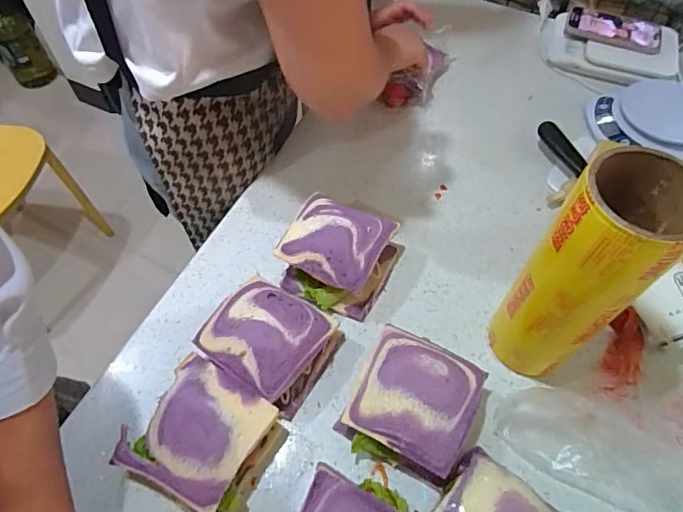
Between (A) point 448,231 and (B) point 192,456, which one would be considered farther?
(A) point 448,231

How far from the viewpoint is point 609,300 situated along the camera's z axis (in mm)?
378

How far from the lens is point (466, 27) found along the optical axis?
0.871 m

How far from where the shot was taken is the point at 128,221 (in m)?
1.624

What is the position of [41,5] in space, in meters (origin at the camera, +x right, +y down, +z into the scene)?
(-1.095, -0.914, 1.760)

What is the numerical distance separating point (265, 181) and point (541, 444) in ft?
1.523

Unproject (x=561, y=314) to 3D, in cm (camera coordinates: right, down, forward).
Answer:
(19.0, 5.0, 41.4)

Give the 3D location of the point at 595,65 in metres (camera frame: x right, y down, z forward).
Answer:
(0.412, -0.308, 0.779)

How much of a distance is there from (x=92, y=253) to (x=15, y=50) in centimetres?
93.3

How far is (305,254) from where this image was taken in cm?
54.4

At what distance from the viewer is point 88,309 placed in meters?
1.502

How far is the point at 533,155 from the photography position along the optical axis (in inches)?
27.60

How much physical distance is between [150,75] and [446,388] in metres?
0.445

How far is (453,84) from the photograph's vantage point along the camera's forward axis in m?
0.788

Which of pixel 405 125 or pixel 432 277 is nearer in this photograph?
pixel 432 277

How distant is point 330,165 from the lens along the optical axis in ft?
2.254

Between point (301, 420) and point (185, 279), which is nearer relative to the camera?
point (301, 420)

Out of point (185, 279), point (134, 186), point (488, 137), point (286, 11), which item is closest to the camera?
point (286, 11)

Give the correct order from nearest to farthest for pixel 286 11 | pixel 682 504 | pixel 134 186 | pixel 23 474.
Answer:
pixel 23 474, pixel 286 11, pixel 682 504, pixel 134 186

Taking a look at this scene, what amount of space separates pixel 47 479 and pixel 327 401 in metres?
0.258

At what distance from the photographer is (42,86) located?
1.926 metres

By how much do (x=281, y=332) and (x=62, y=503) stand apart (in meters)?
0.227

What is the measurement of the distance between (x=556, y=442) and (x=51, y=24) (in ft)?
6.914
